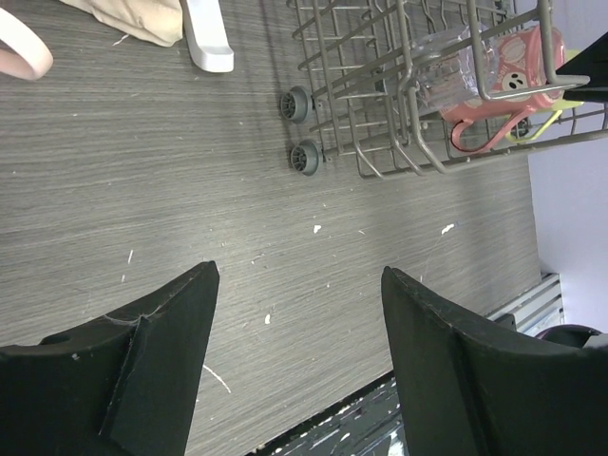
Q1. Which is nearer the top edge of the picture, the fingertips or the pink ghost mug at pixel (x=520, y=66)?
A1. The pink ghost mug at pixel (x=520, y=66)

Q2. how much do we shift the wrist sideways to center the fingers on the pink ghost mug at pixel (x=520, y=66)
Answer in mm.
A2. 221 mm to the right

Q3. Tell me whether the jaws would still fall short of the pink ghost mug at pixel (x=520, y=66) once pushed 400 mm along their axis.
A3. Nope

